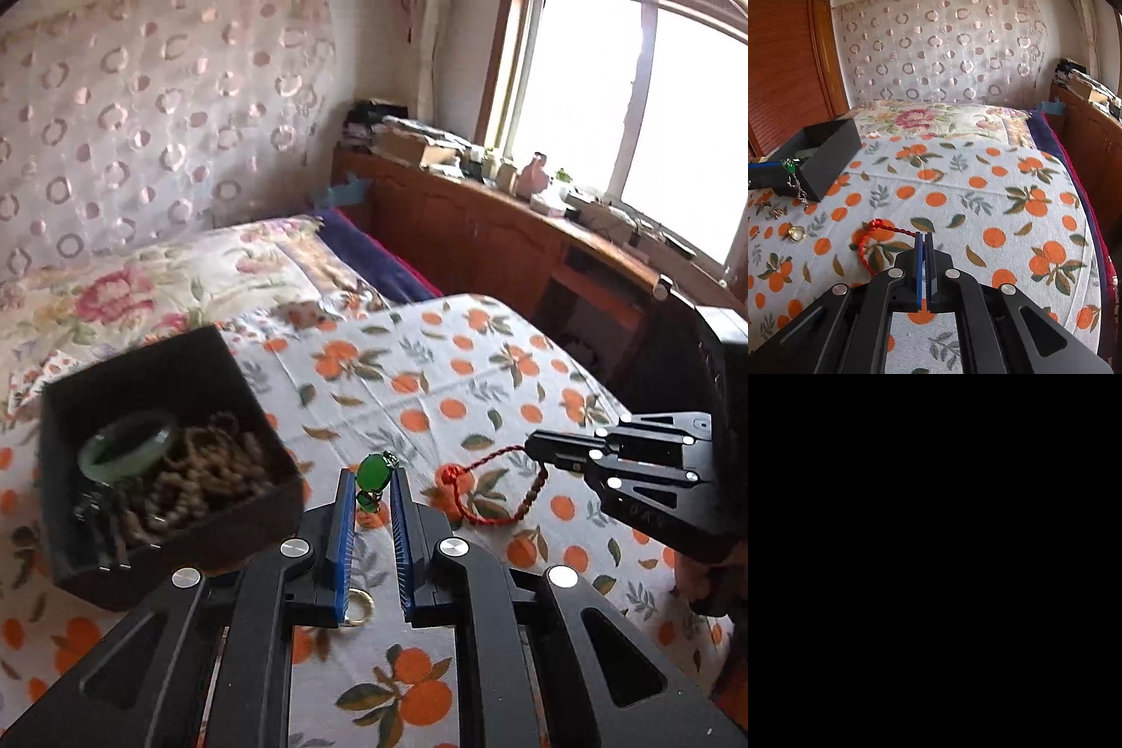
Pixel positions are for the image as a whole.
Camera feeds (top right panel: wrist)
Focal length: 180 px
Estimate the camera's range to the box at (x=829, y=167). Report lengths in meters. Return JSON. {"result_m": 0.200}
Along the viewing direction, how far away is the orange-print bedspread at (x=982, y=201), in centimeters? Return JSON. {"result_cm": 17.9}
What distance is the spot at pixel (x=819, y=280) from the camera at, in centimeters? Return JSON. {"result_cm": 11.9}
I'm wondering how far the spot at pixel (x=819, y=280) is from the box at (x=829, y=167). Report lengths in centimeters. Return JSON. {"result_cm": 14.1}
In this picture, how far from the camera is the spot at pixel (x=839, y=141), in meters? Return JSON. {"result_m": 0.215}
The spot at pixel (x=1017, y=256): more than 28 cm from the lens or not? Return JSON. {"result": false}
